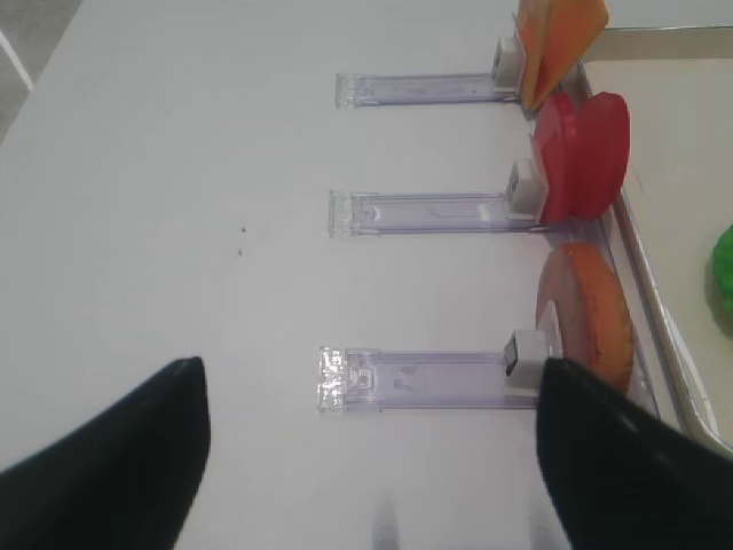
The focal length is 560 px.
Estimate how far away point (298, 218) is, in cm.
40.9
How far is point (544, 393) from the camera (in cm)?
11.7
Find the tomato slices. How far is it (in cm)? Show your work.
Pixel: (584, 155)
Edges: (581, 103), (581, 220)
Size in the image = 220 - 103 = 117 px
Real size ≈ 7.4 cm
Distance from the camera = focal length · real size / size in the image = 560 · 7.4 / 117 = 35.4 cm
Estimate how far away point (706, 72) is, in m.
0.47
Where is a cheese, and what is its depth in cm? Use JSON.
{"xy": [558, 34], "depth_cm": 41.9}
